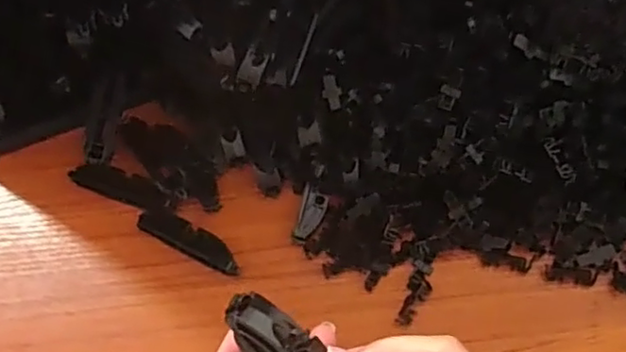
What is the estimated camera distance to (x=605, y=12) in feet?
1.420

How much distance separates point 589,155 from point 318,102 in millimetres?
190

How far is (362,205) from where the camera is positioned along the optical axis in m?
0.443

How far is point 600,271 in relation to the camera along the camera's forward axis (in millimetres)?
413

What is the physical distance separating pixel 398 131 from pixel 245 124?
4.47 inches

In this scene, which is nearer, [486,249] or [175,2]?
[486,249]

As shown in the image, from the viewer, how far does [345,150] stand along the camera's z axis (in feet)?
1.492

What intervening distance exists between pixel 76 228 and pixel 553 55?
0.361 meters

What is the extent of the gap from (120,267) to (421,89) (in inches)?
9.80

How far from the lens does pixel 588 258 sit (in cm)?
41.2

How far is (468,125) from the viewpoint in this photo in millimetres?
420

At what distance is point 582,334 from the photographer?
40.4 cm

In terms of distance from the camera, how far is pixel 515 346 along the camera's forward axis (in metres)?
0.407

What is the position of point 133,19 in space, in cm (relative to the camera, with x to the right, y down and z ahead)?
(-12.9, -11.3, 48.6)

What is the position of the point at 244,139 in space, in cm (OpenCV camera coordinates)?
(-4.9, -2.6, 47.4)

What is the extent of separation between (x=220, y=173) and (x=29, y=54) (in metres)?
0.165

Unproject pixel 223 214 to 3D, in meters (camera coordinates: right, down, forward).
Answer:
(-0.063, 0.029, 0.466)

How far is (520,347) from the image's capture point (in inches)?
16.01

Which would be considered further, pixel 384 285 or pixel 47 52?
pixel 47 52

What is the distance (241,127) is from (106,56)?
11.2 centimetres

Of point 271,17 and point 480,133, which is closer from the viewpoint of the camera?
point 480,133
